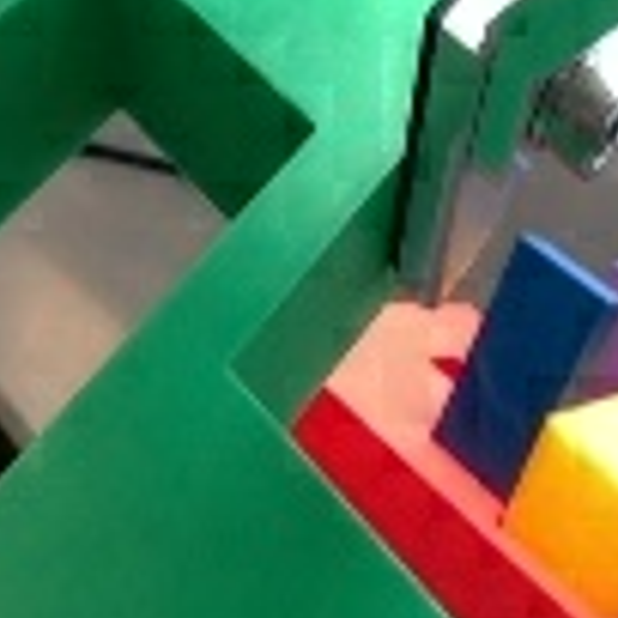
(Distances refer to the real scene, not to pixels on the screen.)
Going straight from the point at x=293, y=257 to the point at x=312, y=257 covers two millimetres.
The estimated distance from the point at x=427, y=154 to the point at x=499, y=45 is fifteen millimetres.
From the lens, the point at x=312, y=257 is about one hundred seventeen millimetres away.
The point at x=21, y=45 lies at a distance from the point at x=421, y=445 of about one hundred eighty-five millimetres.
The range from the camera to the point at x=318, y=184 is one hundred twenty-one millimetres.
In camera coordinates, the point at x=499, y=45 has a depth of one hundred nine millimetres.
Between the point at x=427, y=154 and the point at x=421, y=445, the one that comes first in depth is the point at x=427, y=154.
